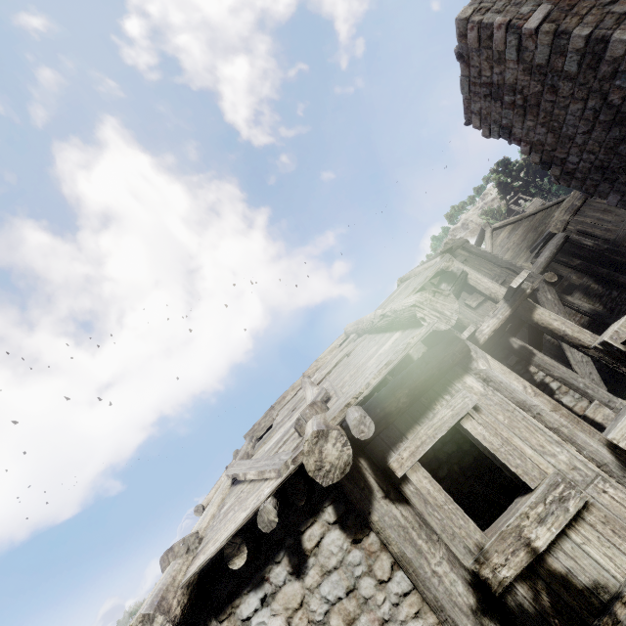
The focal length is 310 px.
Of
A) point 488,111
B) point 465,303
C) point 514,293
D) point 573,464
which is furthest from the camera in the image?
point 488,111

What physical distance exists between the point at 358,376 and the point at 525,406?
2.13 m

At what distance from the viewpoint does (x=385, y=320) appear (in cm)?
542

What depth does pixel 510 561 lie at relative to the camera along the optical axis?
3158 mm

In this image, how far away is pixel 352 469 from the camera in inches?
150

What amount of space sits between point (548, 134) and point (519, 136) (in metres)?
1.07

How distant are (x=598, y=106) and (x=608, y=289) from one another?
10.2 meters

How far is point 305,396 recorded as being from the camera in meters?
7.02

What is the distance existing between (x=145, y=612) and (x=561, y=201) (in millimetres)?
23574

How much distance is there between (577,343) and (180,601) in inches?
300

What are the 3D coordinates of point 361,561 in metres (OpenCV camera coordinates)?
(0.55, 2.80, 3.53)

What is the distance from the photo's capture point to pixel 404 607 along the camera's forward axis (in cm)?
322

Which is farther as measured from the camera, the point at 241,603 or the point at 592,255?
the point at 592,255

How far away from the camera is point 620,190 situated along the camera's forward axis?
10.7 m

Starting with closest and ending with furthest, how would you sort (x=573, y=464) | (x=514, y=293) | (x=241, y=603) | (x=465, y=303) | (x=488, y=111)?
(x=573, y=464) < (x=241, y=603) < (x=514, y=293) < (x=465, y=303) < (x=488, y=111)

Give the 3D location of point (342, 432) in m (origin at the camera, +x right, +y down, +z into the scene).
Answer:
(0.34, 1.35, 3.52)

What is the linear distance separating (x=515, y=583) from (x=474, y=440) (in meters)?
1.37

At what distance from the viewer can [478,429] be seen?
381 centimetres

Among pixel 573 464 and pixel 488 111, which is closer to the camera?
pixel 573 464

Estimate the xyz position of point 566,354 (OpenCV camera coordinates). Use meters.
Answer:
(6.61, 1.08, 8.16)

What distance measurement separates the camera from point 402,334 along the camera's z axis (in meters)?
4.66

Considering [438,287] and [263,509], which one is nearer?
[263,509]

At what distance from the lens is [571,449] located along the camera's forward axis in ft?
11.4
